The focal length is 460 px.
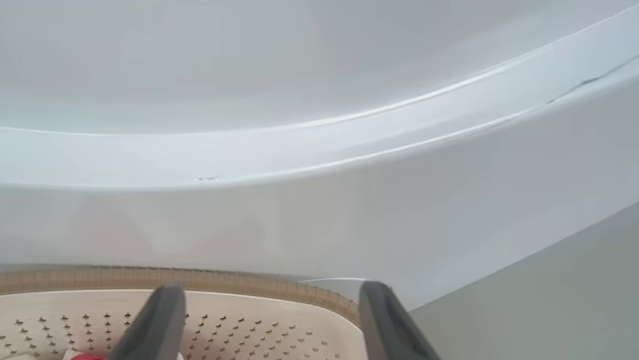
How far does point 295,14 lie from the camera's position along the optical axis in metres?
0.139

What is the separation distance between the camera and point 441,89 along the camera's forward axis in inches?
6.46

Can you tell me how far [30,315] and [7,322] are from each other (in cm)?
1.2

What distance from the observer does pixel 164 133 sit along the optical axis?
0.567ft

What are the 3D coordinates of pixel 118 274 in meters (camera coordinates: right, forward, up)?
(-0.114, 0.245, -0.054)

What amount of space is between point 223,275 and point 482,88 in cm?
17.4

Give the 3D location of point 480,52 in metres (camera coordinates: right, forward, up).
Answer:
(0.052, 0.156, 0.040)

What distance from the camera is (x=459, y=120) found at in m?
0.167

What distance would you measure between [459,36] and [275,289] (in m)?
0.173

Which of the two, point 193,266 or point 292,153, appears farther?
point 193,266

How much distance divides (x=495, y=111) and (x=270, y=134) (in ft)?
0.262

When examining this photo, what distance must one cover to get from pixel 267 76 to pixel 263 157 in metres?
0.033

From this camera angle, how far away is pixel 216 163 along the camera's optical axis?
17.8cm

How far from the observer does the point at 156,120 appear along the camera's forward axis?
0.167m

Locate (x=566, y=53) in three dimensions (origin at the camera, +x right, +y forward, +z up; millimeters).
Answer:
(76, 152, 39)

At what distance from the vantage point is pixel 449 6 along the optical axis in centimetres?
14.3

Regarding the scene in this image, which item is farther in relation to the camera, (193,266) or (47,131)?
(193,266)

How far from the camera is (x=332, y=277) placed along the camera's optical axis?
28.4cm

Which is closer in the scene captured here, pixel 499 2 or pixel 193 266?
pixel 499 2

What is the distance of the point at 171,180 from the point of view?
177 mm

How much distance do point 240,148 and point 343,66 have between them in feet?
0.165
